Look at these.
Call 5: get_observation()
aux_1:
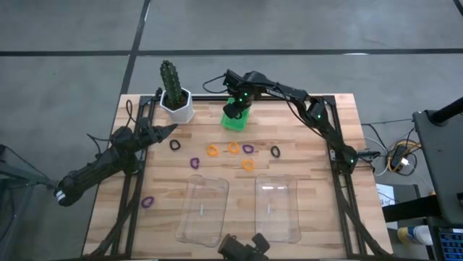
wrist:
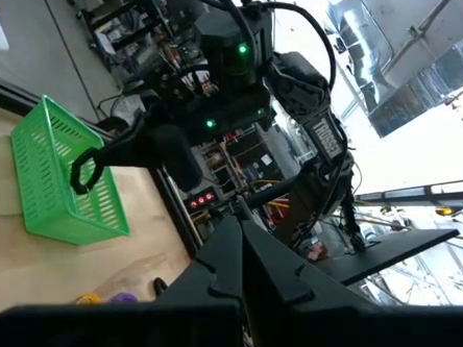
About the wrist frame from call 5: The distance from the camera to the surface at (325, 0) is 3.35 meters.
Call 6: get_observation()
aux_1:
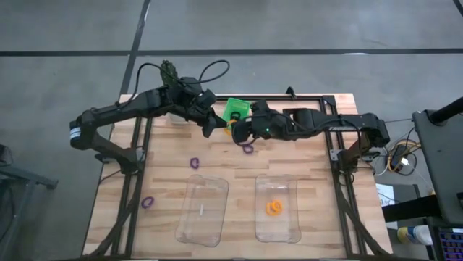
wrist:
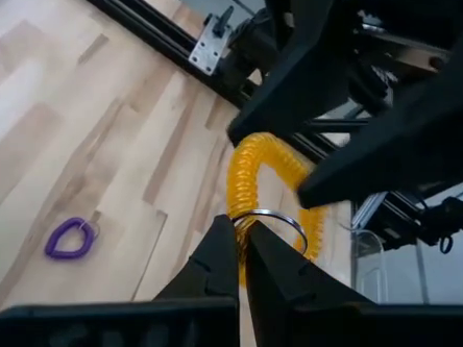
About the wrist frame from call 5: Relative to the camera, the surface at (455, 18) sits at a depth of 2.34 meters.
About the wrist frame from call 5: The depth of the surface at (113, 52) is 3.35 meters.
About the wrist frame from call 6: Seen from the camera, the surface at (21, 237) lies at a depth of 0.34 meters.
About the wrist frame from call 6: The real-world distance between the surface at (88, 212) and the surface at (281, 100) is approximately 0.33 meters.
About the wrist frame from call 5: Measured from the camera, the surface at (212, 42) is 0.32 meters away.
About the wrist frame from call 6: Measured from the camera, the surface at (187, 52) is 0.62 meters away.
